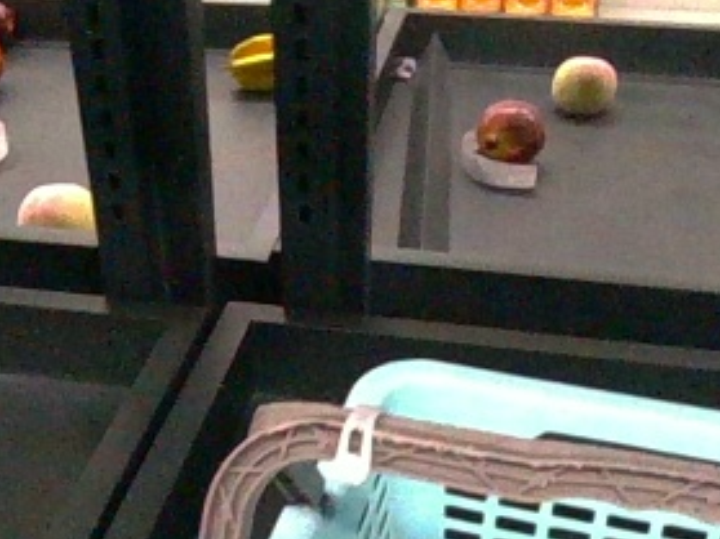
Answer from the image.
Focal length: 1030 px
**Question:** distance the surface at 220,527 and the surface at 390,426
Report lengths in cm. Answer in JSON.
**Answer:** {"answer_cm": 6}

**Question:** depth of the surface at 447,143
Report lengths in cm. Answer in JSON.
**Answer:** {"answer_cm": 128}

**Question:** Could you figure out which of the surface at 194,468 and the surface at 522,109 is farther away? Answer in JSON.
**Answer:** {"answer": "surface at 522,109"}

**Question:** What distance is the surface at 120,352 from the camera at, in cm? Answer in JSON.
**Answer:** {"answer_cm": 82}

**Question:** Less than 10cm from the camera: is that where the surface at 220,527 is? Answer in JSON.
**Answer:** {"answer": false}

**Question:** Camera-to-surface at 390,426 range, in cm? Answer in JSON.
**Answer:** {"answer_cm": 30}

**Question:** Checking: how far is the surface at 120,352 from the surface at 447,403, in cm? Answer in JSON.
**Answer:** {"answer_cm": 39}

